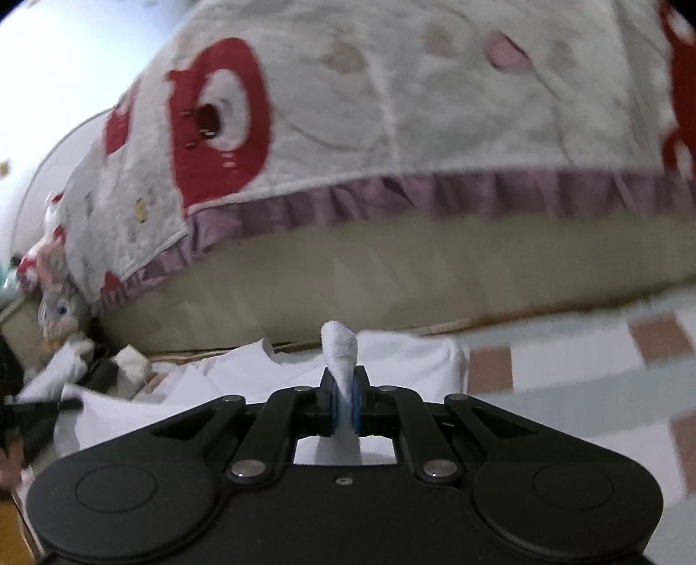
Range to the spot at 558,129? -> 19.9 centimeters.
Range to the spot at 381,260? -> 36.0 centimeters.
Range to the spot at 421,501? -> 4.8 centimeters.
Range to the spot at 193,496? -> 4.5 centimeters.
